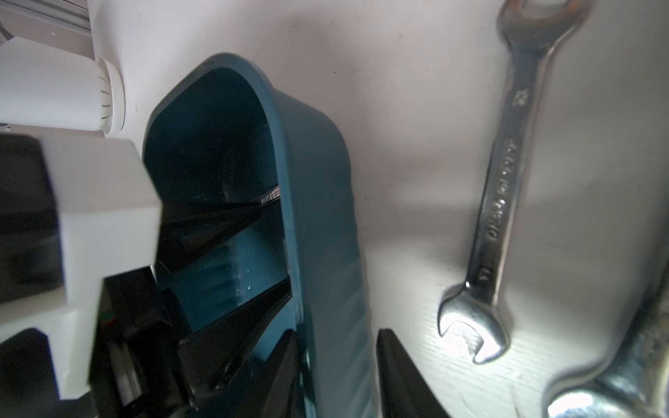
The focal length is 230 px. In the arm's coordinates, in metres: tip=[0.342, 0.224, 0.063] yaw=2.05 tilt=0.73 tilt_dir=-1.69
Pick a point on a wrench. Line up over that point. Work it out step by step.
Wrench: pixel (533, 35)
Going straight down, the gripper lands at: (335, 341)
Gap right in the image ≈ 0.058 m
Gap up in the image ≈ 0.112 m
Image right, in the arm's axes = (cos(yaw), sin(yaw)) = (cos(2.05), sin(2.05)) = (-0.461, 0.887)
Image up, in the arm's axes = (-sin(yaw), cos(yaw)) = (-0.887, -0.461)
Move = gap right × image right + gap up × image up = 0.058 × (-0.461, 0.887) + 0.112 × (-0.887, -0.461) = (-0.126, 0.000) m
New position = tip + move = (0.342, 0.224) + (-0.126, 0.000) = (0.216, 0.224) m
Length of the move = √((-0.126)² + 0.000²) = 0.126 m
Lined up before the move (within 0.02 m)? 0.126 ≥ 0.02, so no
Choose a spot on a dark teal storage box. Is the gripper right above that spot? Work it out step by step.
Dark teal storage box: pixel (214, 142)
Going straight down, the gripper lands at: (335, 341)
Gap right in the image ≈ -0.133 m
Gap up in the image ≈ 0.091 m
Image right, in the arm's axes = (cos(yaw), sin(yaw)) = (cos(2.05), sin(2.05)) = (-0.461, 0.887)
Image up, in the arm's axes = (-sin(yaw), cos(yaw)) = (-0.887, -0.461)
Move = gap right × image right + gap up × image up = -0.133 × (-0.461, 0.887) + 0.091 × (-0.887, -0.461) = (-0.019, -0.160) m
New position = tip + move = (0.342, 0.224) + (-0.019, -0.160) = (0.323, 0.064) m
Length of the move = √((-0.019)² + (-0.160)²) = 0.161 m
Lined up (within 0.02 m)? 0.161 ≥ 0.02, so no
